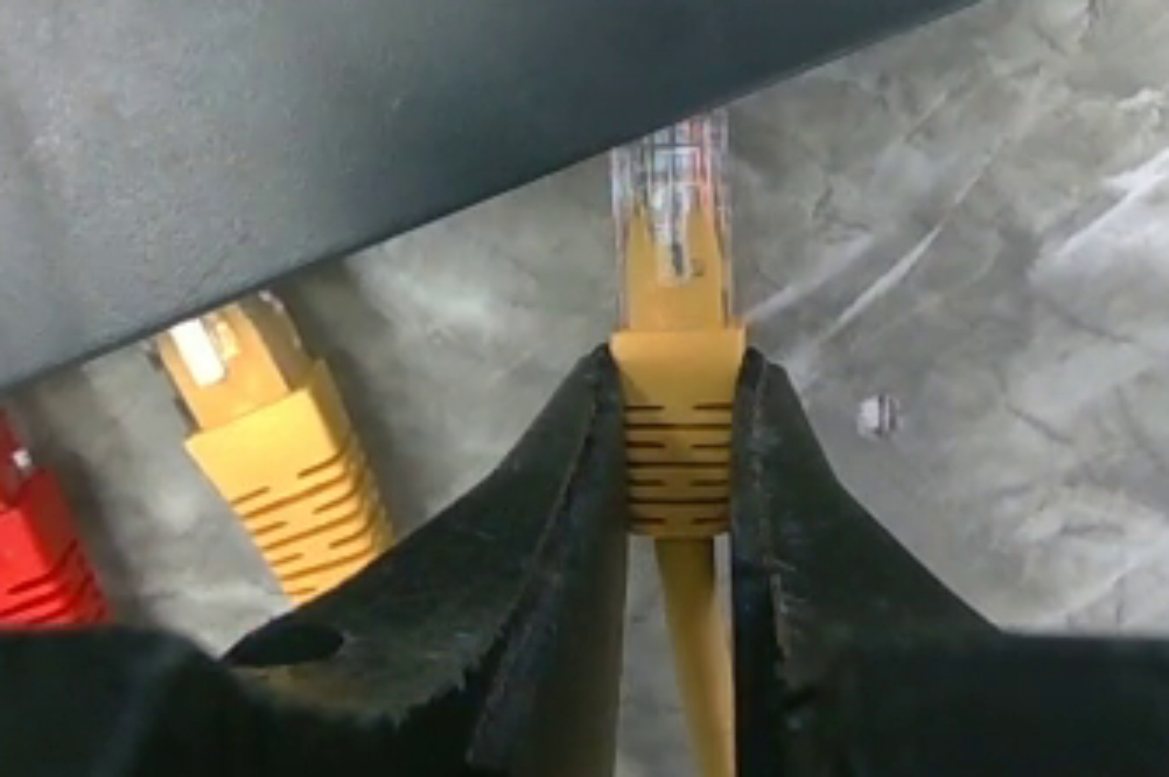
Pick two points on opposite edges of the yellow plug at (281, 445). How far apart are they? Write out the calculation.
Actual size ≈ 1.4 cm
Endpoints: (209, 478), (346, 417)
Size in the image = √((346 − 209)² + (478 − 417)²) = 150 px
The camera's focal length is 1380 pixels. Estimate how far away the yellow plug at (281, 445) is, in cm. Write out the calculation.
Depth = focal length × actual size ÷ size in the image = 1380 × 1.4 ÷ 150 = 12.9 cm
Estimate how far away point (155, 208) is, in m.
0.116
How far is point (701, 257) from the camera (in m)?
0.135
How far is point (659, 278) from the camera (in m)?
0.135
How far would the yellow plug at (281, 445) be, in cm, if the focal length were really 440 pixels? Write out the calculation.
Depth = focal length × actual size ÷ size in the image = 440 × 1.4 ÷ 150 = 4.1 cm
